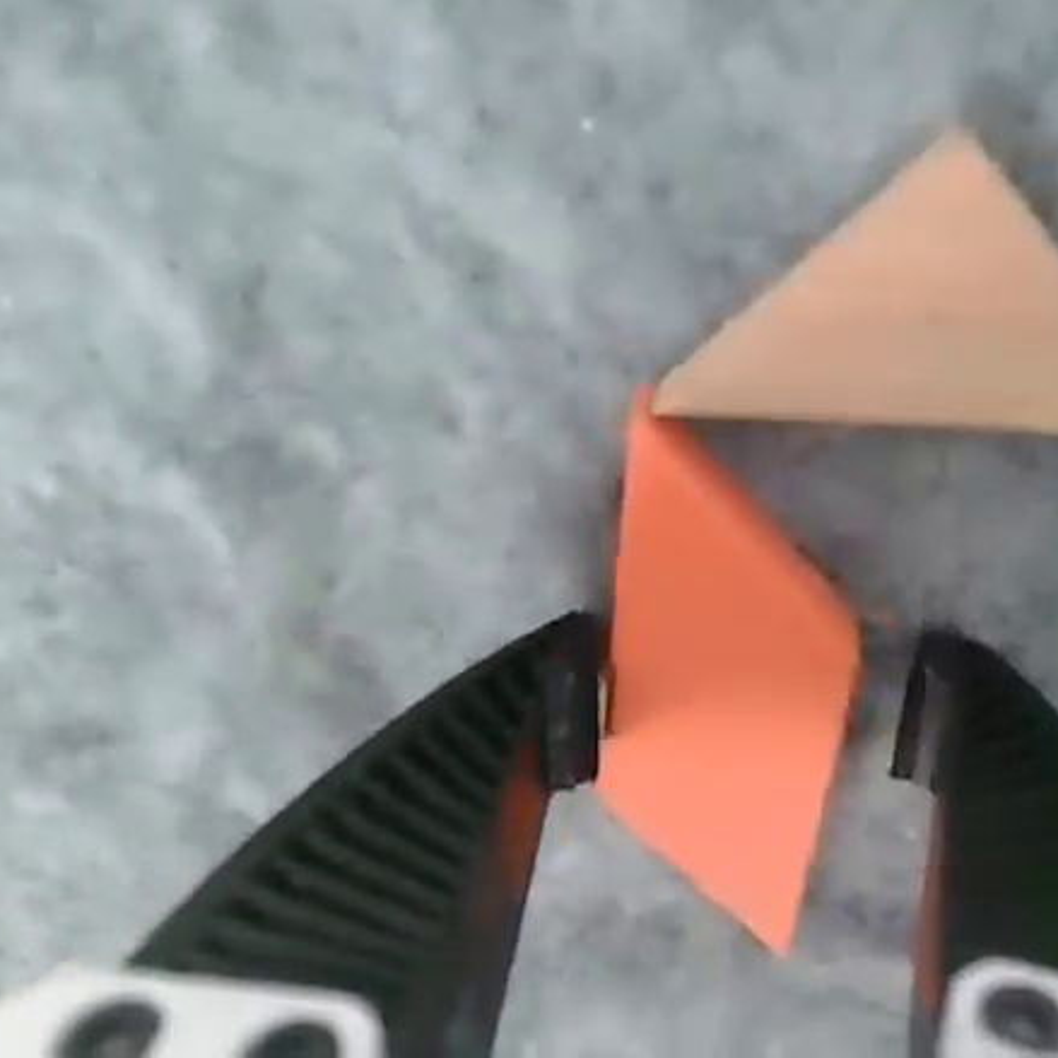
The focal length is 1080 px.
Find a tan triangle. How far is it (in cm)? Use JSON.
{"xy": [921, 341], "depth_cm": 9.2}
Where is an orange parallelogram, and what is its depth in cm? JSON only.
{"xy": [729, 685], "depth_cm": 11.3}
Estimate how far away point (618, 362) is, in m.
0.10
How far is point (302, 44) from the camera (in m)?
0.09
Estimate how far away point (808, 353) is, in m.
0.09
